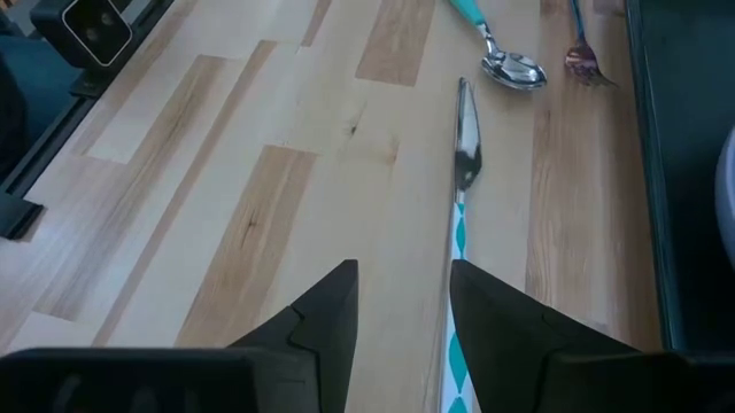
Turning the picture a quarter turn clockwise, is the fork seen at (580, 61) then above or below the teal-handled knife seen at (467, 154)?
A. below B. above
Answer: A. below
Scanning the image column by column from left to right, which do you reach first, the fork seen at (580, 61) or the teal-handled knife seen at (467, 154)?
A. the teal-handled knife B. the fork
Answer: A. the teal-handled knife
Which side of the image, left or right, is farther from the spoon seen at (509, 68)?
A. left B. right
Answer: A. left
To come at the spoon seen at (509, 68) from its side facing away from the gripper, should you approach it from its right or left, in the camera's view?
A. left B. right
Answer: B. right
